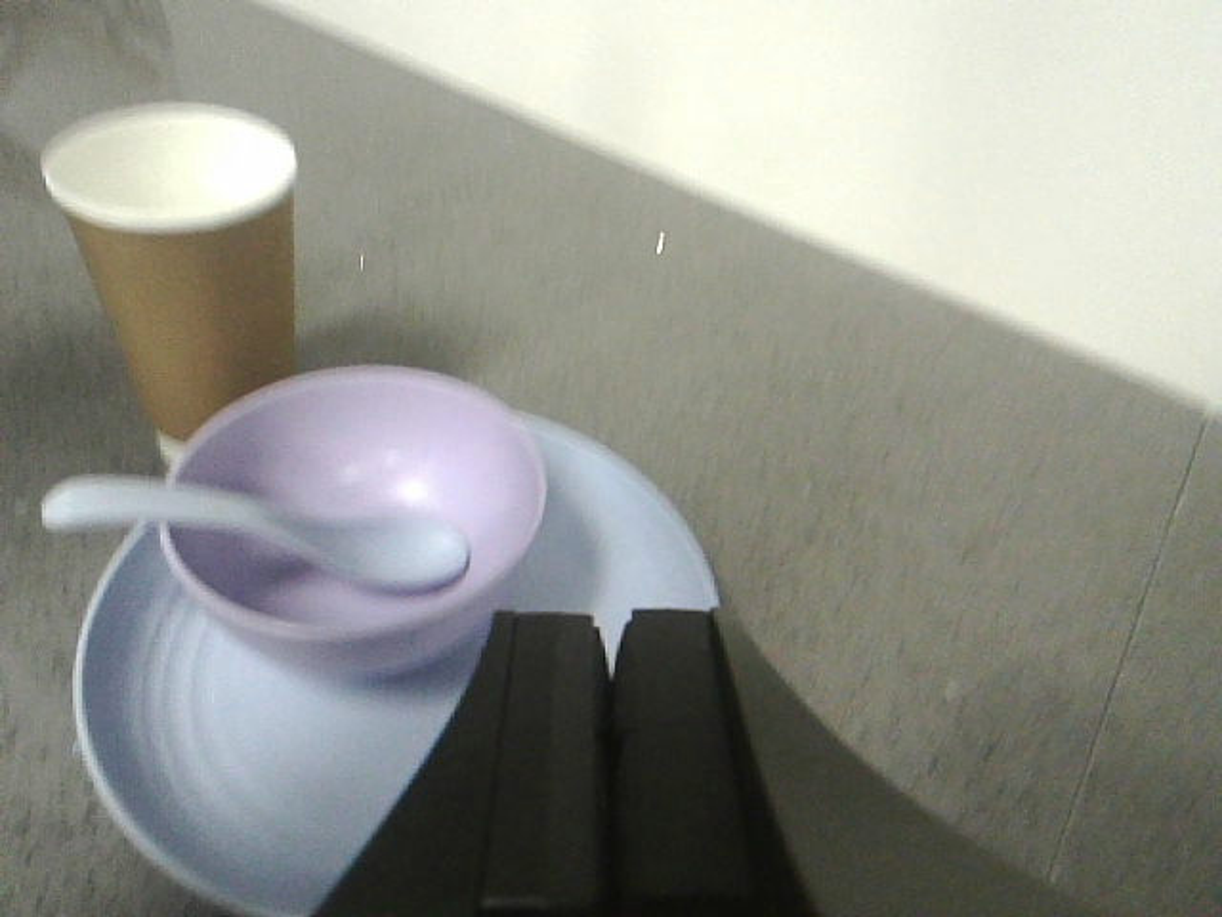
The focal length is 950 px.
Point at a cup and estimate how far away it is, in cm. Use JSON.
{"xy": [172, 191], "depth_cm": 39.8}
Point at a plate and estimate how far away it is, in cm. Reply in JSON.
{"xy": [249, 772], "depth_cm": 31.1}
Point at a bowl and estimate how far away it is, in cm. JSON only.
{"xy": [354, 440], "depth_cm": 40.0}
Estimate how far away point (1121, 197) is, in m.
0.530
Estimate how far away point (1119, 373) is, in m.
0.575
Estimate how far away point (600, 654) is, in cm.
10.5
